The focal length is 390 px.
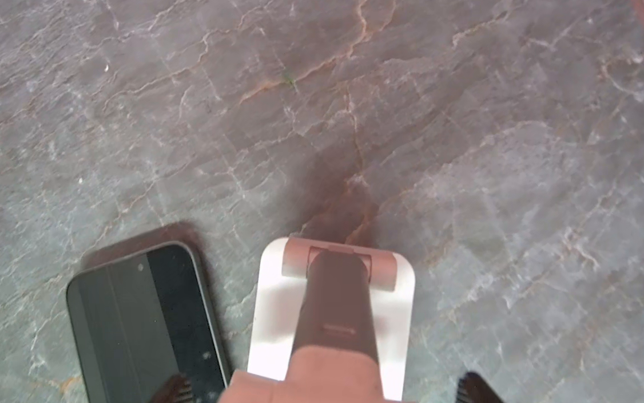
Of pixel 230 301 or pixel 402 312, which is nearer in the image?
pixel 402 312

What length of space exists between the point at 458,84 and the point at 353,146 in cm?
6.7

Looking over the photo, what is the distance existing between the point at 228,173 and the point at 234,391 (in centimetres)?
15.1

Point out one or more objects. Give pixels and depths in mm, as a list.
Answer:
- empty white stand (274,315): 170 mm

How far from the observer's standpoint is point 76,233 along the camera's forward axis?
21.4cm

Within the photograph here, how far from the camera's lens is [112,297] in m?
0.20

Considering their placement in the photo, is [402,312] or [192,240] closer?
[402,312]

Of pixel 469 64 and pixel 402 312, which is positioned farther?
pixel 469 64

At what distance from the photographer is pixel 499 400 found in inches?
3.33

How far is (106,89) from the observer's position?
21.8 cm

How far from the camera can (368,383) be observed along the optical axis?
8.3 centimetres

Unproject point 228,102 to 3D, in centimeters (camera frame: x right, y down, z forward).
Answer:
(-5.3, -5.3, 21.5)

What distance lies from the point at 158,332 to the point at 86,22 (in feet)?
0.56

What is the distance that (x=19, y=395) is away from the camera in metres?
0.21

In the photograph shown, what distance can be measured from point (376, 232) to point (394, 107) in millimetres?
65

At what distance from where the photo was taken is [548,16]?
0.21 metres

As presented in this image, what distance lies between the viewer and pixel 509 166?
0.678 ft

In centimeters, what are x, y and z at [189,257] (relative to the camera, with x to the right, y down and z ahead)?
(-6.8, 2.7, 20.0)
